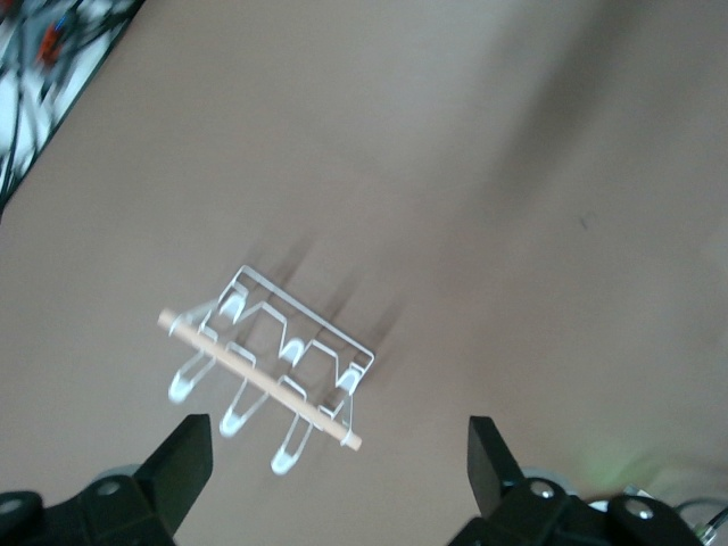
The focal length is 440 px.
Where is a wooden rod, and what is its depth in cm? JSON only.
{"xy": [183, 330], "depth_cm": 45.4}
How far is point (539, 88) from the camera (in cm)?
62.9
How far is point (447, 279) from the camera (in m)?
0.641
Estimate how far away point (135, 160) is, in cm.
60.6
